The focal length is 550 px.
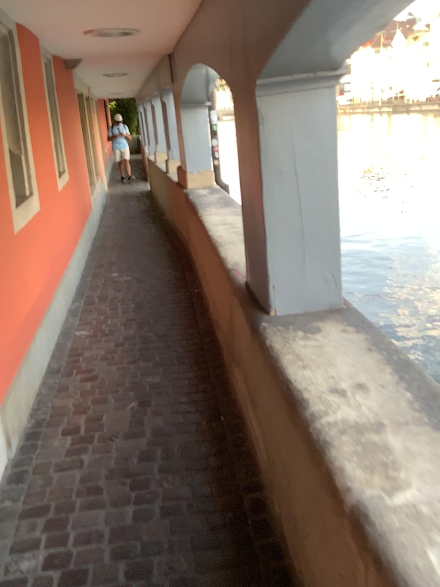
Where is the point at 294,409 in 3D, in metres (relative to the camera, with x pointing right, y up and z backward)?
(0.21, -0.32, -1.54)

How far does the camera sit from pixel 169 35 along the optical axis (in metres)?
3.83

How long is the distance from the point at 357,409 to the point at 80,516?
3.92 ft

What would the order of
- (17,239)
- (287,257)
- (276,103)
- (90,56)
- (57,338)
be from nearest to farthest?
(276,103)
(287,257)
(17,239)
(57,338)
(90,56)

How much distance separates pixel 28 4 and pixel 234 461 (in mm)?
2384

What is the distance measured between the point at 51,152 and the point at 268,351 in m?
3.10

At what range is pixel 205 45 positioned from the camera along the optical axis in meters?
3.09

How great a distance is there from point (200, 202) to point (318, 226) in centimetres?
281

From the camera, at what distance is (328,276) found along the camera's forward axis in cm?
215

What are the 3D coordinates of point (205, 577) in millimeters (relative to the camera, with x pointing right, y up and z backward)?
(-44, -894, -1753)

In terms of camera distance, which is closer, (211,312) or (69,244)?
(211,312)

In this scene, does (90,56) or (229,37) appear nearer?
(229,37)

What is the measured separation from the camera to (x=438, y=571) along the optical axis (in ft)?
3.08

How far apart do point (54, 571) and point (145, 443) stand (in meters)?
0.75

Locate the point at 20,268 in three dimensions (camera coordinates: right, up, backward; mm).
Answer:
(-1067, 135, -2929)

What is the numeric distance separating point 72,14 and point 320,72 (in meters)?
1.85

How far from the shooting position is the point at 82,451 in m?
2.47

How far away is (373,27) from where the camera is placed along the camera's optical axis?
1373 millimetres

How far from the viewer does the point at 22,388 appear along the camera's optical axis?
9.17 ft

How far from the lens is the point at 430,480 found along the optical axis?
1.17 m

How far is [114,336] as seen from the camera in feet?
12.4

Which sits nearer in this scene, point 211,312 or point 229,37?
point 229,37

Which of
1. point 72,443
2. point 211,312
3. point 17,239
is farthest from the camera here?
point 211,312
